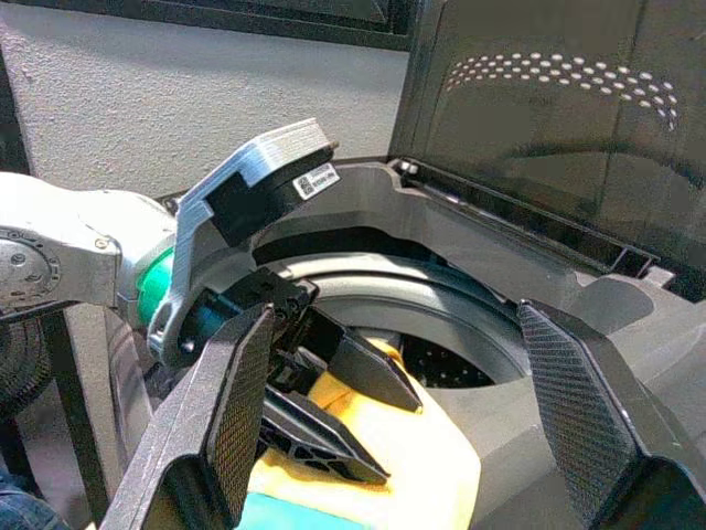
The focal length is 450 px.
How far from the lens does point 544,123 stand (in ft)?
1.49

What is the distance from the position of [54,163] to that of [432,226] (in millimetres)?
496

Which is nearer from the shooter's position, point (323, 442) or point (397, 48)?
point (323, 442)

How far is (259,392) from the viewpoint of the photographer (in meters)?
0.10

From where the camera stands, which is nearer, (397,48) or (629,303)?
(629,303)

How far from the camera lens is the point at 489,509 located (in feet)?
0.60

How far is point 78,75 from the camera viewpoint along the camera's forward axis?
1.768 ft

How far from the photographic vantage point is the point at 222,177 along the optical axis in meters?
0.17

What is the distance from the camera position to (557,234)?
433 millimetres

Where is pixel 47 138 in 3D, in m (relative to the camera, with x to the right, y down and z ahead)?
(-0.384, -0.147, 0.553)

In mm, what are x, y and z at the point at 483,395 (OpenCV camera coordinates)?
(63, 68, 213)

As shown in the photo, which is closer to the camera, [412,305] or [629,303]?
[629,303]

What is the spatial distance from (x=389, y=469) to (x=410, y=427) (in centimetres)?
2.4

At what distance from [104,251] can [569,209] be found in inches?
16.03

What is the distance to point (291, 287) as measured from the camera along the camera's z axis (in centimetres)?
21.4

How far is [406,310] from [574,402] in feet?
1.80

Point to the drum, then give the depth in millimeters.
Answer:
(441, 359), 650 millimeters

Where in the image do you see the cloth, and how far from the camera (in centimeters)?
(425, 469), 18.1 centimeters

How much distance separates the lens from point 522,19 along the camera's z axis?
0.46m
